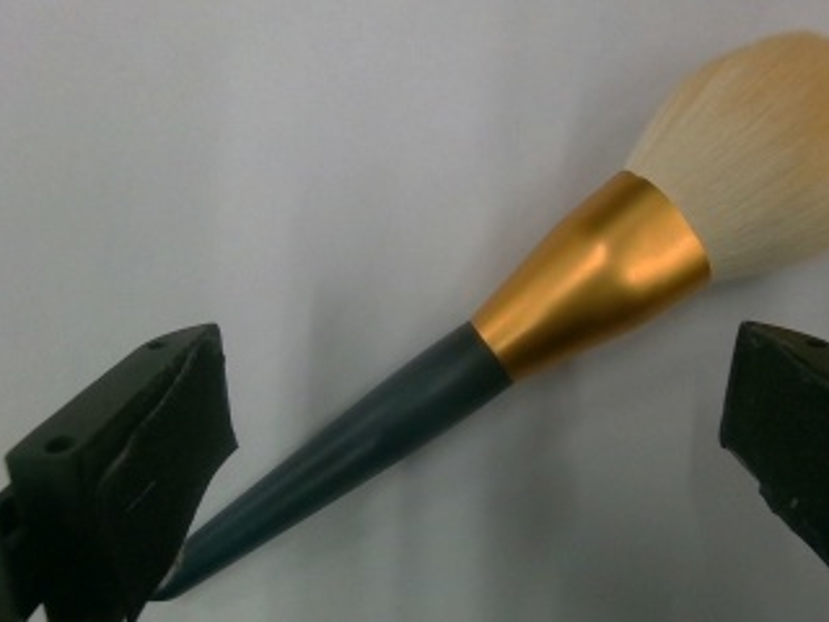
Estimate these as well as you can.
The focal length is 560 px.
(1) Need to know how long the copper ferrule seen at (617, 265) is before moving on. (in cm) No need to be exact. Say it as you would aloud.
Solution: Five centimetres.
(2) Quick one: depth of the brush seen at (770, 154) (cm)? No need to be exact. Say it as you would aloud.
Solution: Ten centimetres.
